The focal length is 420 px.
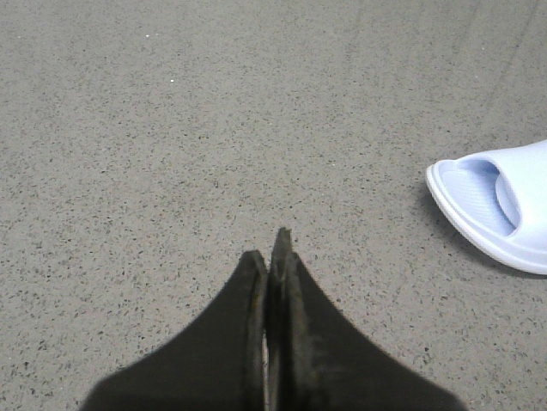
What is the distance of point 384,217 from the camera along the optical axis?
0.337 metres

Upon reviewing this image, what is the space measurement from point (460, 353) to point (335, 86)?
298mm

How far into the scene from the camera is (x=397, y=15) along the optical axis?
1.902 feet

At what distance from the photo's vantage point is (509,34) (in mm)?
555

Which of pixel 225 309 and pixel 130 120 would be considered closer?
pixel 225 309

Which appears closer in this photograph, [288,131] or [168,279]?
[168,279]

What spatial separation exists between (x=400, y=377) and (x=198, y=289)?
23.7 cm

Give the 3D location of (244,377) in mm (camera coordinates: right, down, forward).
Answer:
(-4, 25, 63)

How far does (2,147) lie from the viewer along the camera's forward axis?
374 millimetres

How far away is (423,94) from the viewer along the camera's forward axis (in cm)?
45.5

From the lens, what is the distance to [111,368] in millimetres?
254

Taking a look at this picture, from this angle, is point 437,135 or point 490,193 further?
point 437,135

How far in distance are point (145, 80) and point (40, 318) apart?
0.274m

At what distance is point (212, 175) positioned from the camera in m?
0.360

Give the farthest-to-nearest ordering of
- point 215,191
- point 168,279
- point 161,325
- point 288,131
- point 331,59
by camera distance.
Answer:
point 331,59, point 288,131, point 215,191, point 168,279, point 161,325

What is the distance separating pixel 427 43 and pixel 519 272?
1.107ft

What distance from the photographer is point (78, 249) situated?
1.007 feet

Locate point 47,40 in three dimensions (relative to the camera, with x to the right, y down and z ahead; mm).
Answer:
(-269, -196, 498)

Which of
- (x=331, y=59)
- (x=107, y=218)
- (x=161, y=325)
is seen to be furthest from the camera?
(x=331, y=59)

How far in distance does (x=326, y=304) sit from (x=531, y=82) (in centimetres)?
50.7

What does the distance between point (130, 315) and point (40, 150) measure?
19.2 centimetres

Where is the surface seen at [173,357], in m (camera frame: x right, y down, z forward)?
(-0.016, 0.024, 0.068)

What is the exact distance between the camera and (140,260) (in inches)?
11.91
